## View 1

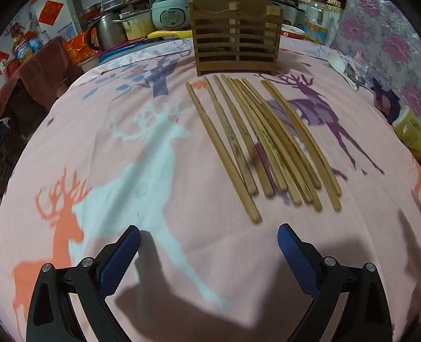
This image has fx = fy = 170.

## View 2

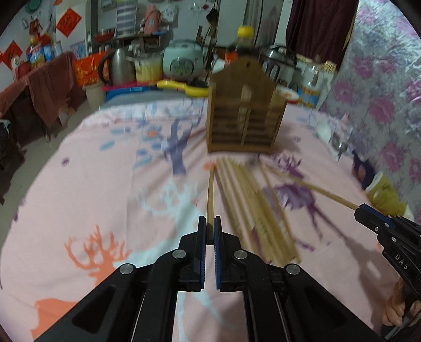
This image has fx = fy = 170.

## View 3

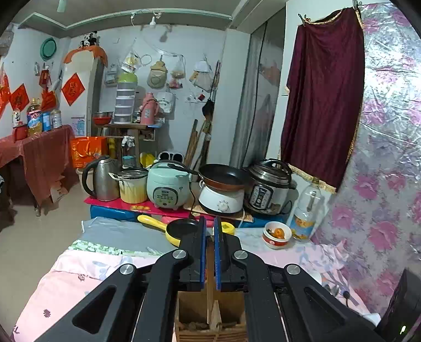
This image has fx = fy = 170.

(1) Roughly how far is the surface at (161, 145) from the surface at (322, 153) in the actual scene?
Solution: about 78.8 in
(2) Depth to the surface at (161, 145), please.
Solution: about 88.6 in
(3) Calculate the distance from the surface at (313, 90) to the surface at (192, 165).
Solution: about 71.4 in
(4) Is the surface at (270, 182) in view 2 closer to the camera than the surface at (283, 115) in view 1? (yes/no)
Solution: no
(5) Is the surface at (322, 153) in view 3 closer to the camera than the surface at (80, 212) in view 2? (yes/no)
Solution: no
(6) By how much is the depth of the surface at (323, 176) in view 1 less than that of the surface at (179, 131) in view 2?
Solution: 10.1 in
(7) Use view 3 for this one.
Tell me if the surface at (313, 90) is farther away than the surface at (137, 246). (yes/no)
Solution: yes
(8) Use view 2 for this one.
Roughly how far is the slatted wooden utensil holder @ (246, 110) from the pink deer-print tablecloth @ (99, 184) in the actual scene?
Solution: about 11.7 in
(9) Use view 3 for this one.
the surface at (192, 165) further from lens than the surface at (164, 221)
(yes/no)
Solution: yes
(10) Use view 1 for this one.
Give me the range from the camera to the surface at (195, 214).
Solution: about 4.7 in
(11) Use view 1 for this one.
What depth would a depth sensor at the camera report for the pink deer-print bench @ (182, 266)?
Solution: about 3.9 in
